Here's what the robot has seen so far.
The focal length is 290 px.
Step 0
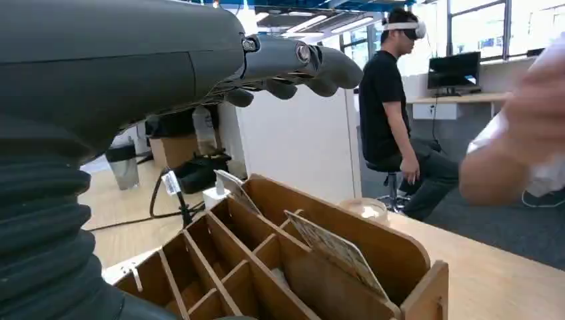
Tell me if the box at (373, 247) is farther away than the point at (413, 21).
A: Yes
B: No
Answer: B
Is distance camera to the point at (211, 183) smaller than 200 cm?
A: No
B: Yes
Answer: B
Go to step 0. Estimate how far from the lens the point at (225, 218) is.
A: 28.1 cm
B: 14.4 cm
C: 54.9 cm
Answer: A
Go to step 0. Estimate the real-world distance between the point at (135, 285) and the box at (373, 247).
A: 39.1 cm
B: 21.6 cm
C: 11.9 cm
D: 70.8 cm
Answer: B
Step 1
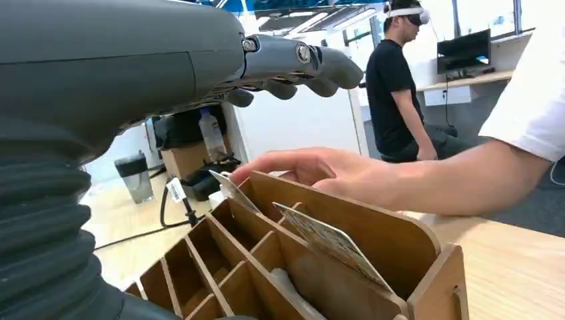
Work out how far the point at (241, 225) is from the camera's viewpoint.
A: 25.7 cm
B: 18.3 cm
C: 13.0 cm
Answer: A
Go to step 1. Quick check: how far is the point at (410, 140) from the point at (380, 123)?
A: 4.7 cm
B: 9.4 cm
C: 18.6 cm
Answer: C
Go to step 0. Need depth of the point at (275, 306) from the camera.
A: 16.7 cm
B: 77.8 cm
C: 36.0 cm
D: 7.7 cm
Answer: A
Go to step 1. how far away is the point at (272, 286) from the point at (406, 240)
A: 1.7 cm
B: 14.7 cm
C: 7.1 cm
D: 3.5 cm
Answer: C
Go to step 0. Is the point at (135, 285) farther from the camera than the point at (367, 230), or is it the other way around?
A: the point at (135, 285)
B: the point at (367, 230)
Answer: A
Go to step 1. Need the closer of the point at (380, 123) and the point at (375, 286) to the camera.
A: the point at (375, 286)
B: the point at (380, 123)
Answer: A
